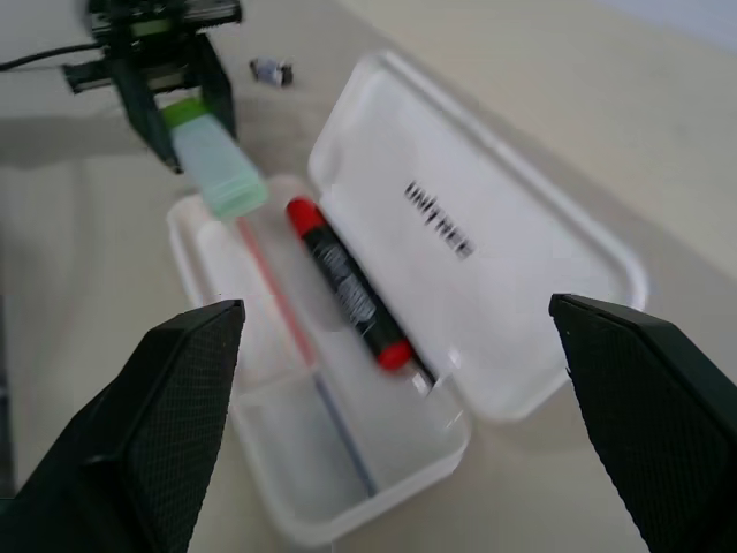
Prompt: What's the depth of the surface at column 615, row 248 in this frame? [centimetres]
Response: 19.1 centimetres.

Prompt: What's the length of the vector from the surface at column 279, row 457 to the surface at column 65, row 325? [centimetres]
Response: 13.7 centimetres.

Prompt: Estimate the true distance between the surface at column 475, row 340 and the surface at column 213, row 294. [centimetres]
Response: 15.0 centimetres.

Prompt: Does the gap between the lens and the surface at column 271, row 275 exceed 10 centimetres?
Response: Yes.

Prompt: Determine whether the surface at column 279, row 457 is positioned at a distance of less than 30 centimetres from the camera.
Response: Yes.

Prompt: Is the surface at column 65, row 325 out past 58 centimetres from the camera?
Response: No.

